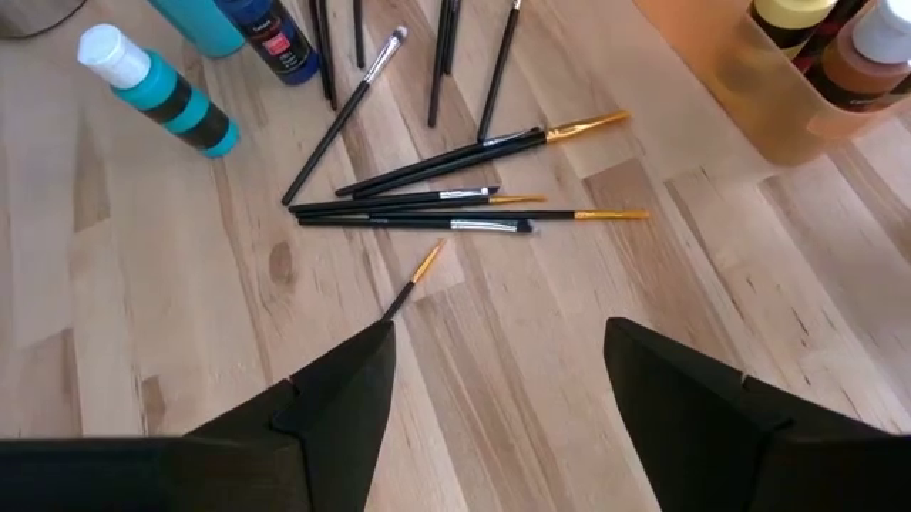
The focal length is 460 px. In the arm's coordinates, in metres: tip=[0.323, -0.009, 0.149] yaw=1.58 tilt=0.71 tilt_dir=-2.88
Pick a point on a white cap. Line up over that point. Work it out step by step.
White cap: pixel (111, 56)
Where the gripper would land: (546, 377)
Offset right in the image: about -0.214 m
Offset up in the image: about 0.162 m
Image right, in the arm's axes = (cos(yaw), sin(yaw)) = (cos(1.58), sin(1.58)) = (-0.009, 1.000)
Image up, in the arm's axes = (-sin(yaw), cos(yaw)) = (-1.000, -0.009)
Move = offset right * image right + offset up * image up = -0.214 * (-0.009, 1.000) + 0.162 * (-1.000, -0.009) = (-0.160, -0.215) m
Goal = tip + move = (0.323, -0.009) + (-0.160, -0.215) = (0.163, -0.224) m
Length of the move = sqrt((-0.160)^2 + (-0.215)^2) = 0.268 m
Lined up before moving (within 0.02 m)? 0.268 >= 0.02, so no
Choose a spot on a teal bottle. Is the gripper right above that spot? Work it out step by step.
Teal bottle: pixel (150, 86)
Where the gripper would land: (546, 377)
Offset right in the image: about -0.214 m
Offset up in the image: about 0.161 m
Image right, in the arm's axes = (cos(yaw), sin(yaw)) = (cos(1.58), sin(1.58)) = (-0.009, 1.000)
Image up, in the arm's axes = (-sin(yaw), cos(yaw)) = (-1.000, -0.009)
Move = offset right * image right + offset up * image up = -0.214 * (-0.009, 1.000) + 0.161 * (-1.000, -0.009) = (-0.159, -0.215) m
Goal = tip + move = (0.323, -0.009) + (-0.159, -0.215) = (0.164, -0.224) m
Length of the move = sqrt((-0.159)^2 + (-0.215)^2) = 0.267 m
Lined up (within 0.02 m)? 0.267 >= 0.02, so no
